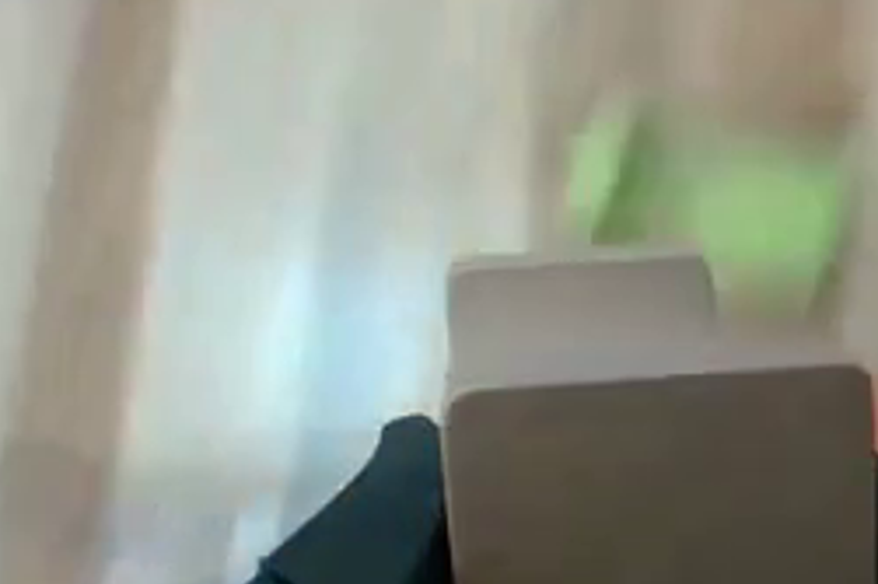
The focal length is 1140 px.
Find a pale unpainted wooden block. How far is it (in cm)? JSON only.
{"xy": [659, 466], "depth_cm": 7.8}
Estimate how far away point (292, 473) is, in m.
0.283
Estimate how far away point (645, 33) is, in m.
0.292
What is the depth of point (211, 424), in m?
0.285
